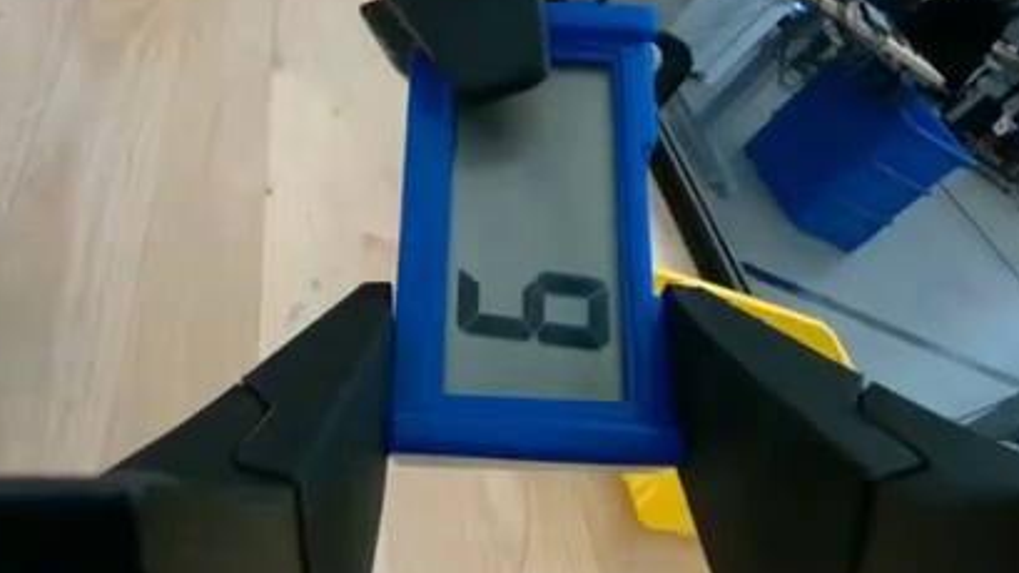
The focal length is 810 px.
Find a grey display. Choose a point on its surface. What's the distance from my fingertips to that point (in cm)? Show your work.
Where the fingertips would meet: at (520, 313), depth: about 10.9 cm
Grey display: at (534, 267), depth: about 10.1 cm
Forward = object depth - fingertip depth = 10.1 - 10.9 = -0.8 cm
Right of the fingertips: about 0.1 cm
Down from the fingertips: about -0.7 cm
Straight-line distance = sqrt(forward^2 + right^2 + down^2) = sqrt((-0.8)^2 + 0.1^2 + (-0.7)^2) = 1.1 cm
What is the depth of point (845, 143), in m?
3.042
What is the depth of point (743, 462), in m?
0.078
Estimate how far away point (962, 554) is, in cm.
5.0
